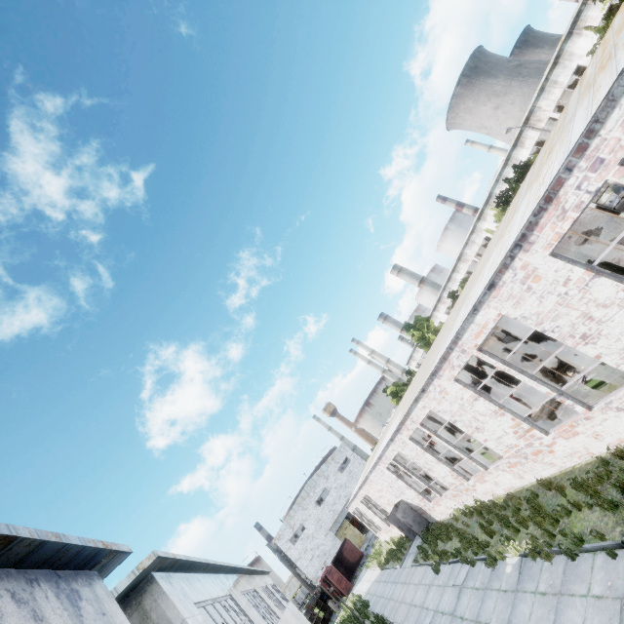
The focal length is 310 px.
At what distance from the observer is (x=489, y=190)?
3716 centimetres

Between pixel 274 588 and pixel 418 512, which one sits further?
pixel 274 588

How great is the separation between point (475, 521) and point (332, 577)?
29.5 m

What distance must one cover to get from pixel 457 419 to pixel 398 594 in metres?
14.5

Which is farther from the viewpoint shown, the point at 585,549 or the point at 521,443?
the point at 521,443

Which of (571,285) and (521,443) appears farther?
(521,443)

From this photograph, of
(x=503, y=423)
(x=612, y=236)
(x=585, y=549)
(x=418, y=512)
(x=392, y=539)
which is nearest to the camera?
(x=585, y=549)

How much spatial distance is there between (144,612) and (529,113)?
145 feet

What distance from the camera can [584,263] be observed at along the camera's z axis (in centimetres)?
664

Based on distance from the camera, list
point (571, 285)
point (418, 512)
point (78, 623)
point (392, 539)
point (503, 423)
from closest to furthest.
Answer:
point (78, 623), point (571, 285), point (503, 423), point (418, 512), point (392, 539)

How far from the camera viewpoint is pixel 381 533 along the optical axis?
104 feet

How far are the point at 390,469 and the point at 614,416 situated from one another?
14.6 m

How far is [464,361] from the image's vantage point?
33.8 feet

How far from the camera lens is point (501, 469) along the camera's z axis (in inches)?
495

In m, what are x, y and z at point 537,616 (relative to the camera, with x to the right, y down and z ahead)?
(5.64, 7.61, 7.79)

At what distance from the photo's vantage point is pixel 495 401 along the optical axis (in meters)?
10.7

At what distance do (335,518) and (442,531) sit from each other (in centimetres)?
3995

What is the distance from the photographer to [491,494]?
14.2 m

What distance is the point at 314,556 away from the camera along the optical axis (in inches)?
1849

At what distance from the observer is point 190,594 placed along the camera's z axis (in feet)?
28.2

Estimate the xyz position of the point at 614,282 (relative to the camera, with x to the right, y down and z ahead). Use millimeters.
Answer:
(6186, -608, 6375)

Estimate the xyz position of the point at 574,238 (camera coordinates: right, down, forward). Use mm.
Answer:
(7415, -2077, 8805)

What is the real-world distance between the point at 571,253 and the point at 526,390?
817 cm
